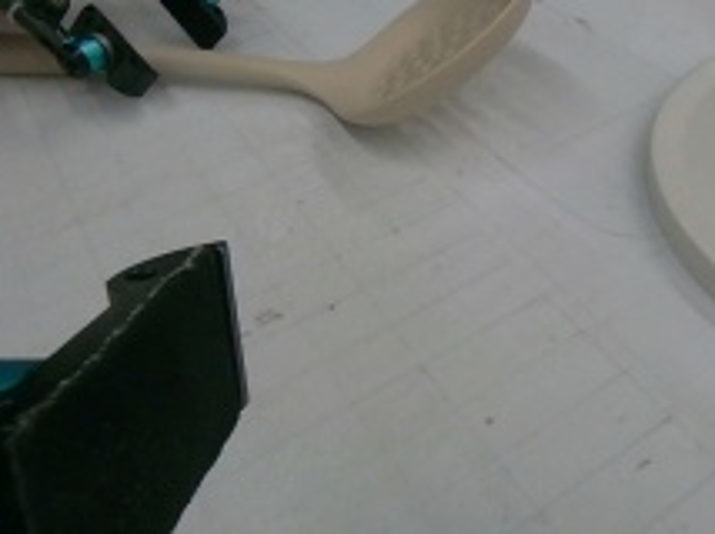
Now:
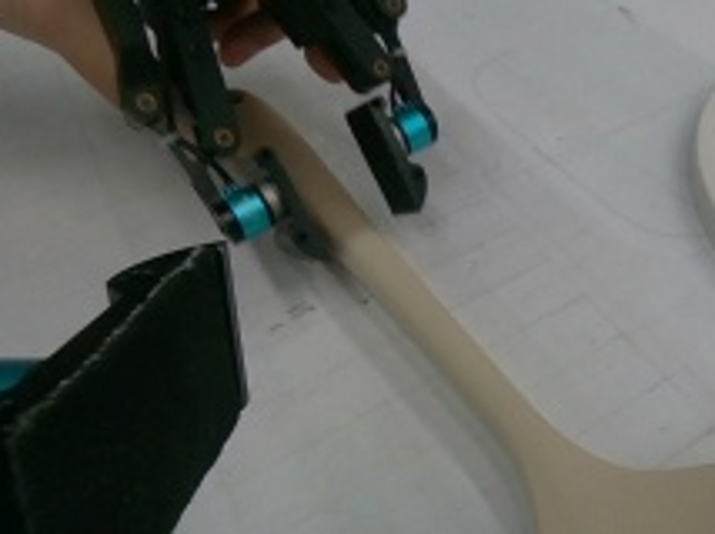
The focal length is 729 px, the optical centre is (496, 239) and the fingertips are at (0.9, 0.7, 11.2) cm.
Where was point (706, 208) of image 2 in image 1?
[661, 208]
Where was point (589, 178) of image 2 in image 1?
[549, 183]
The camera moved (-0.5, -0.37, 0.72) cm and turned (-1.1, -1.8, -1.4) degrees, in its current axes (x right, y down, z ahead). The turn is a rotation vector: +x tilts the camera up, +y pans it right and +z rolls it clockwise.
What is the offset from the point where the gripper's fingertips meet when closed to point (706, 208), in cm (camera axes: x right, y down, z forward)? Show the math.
Match in image 1: (661, 208)
Lens distortion: small
Without the rotation = (661, 208) rotated by (1.1, 1.8, 1.4) degrees = (686, 198)
Parallax in x = 686 - 706 = -20 px
Pixels from centre = 686 - 496 = 190 px
Depth = (focal length · move right - pixels from centre · move ahead) / parallax = (729 · (-0.5) - 190 · 0.72) / (-20) = (-364.5 - 136.8) / (-20) = -501.3 / (-20) = 25.1 cm
Right of the camera = (x - centre x) · depth / focal length = (706 - 496) · 25.1 / 729 = 7.2 cm
Down from the camera = (y - centre y) · depth / focal length = (208 - 239) · 25.1 / 729 = -1.1 cm
Offset = (right, down, depth) - fingertips = (7.2, -1.1, 25.1) - (0.9, 0.7, 11.2) = (6.3, -1.8, 13.9) cm
Is that point where the fingertips would close? no
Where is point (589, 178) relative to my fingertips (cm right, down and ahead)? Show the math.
Match in image 1: (549, 183)
Lens distortion: small
Without the rotation = (549, 183) rotated by (1.1, 1.8, 1.4) degrees = (574, 170)
Parallax in x = 574 - 589 = -15 px
Pixels from centre = 574 - 496 = 78 px
Depth = (focal length · move right - pixels from centre · move ahead) / parallax = (729 · (-0.5) - 78 · 0.72) / (-15) = (-364.5 - 56.16) / (-15) = -420.66 / (-15) = 28.0 cm
Right of the camera = (x - centre x) · depth / focal length = (589 - 496) · 28.0 / 729 = 3.6 cm
Down from the camera = (y - centre y) · depth / focal length = (178 - 239) · 28.0 / 729 = -2.3 cm
Offset = (right, down, depth) - fingertips = (3.6, -2.3, 28.0) - (0.9, 0.7, 11.2) = (2.7, -3.0, 16.8) cm
Is that point where the fingertips would close? no
